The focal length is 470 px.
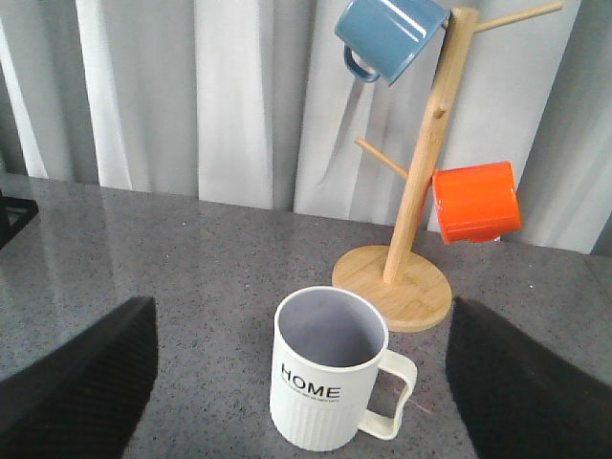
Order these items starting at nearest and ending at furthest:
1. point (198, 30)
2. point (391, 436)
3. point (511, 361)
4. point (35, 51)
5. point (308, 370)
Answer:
point (511, 361), point (308, 370), point (391, 436), point (198, 30), point (35, 51)

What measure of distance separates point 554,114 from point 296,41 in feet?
1.02

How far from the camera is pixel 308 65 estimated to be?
1.832 ft

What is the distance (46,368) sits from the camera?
0.08 m

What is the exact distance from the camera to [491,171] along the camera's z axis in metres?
0.43

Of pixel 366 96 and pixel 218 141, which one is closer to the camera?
pixel 366 96

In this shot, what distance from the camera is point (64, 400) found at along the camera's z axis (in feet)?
0.24

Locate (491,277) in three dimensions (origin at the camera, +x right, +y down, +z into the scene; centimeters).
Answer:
(22.5, 7.1, 56.5)

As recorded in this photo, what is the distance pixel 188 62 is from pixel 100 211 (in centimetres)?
21.8

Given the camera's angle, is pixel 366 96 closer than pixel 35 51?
Yes

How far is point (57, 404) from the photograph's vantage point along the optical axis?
7.2 centimetres

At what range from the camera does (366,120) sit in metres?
0.56

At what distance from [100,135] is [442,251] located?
18.30 inches

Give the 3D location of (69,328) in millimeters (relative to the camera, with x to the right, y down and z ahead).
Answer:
(-217, 102, 442)

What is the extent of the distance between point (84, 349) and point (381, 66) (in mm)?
357

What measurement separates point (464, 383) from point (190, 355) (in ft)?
1.18

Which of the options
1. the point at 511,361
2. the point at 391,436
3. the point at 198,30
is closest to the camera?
the point at 511,361

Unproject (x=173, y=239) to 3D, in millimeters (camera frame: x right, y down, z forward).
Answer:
(-156, 26, 569)

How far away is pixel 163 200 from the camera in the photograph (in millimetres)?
640

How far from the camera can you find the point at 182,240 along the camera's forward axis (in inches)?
22.40

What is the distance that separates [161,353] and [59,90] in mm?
393

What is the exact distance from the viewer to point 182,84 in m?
0.59
